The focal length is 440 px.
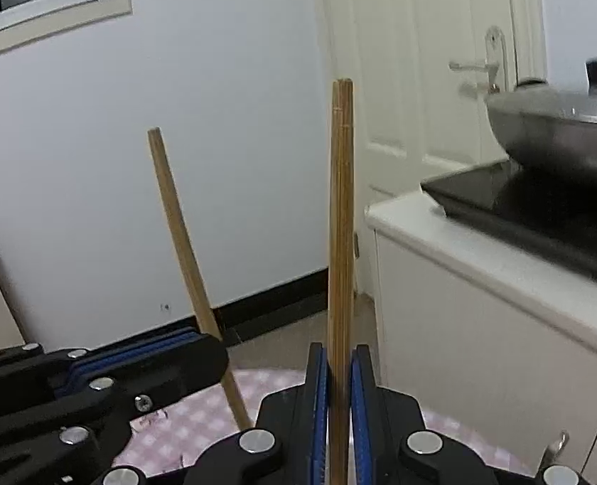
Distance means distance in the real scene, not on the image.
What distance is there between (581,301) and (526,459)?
202 millimetres

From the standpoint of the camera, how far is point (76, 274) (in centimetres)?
146.4

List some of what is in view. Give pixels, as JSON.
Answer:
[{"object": "wooden chopstick", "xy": [341, 226]}]

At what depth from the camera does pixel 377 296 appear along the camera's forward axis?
2.052 ft

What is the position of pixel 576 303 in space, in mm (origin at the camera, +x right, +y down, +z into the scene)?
(237, 52, 322)

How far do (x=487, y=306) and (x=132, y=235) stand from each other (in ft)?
4.46

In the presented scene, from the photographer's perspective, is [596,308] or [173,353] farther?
[596,308]

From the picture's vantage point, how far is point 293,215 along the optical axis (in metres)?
1.74

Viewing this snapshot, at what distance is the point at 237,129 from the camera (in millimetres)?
1543

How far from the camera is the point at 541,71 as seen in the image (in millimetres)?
729

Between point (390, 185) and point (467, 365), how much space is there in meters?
1.01

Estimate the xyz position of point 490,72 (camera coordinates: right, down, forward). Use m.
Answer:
(0.416, -0.380, 0.857)

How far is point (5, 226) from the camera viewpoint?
130.6cm

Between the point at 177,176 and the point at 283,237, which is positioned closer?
the point at 177,176

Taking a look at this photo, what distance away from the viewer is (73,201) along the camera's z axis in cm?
139.2

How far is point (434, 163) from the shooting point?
1.17 metres

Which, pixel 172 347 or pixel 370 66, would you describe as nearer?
pixel 172 347

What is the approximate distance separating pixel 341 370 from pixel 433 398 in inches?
19.85
